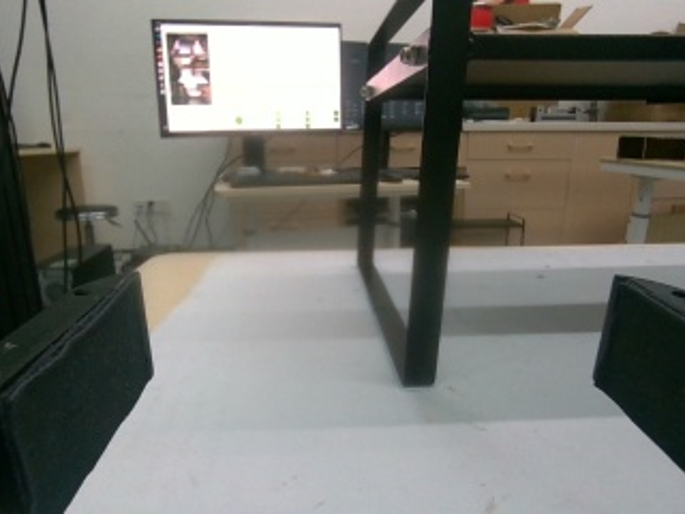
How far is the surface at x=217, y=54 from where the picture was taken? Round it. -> 155 cm
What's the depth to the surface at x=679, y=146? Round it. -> 191 cm
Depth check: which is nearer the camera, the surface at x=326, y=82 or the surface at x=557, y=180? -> the surface at x=326, y=82
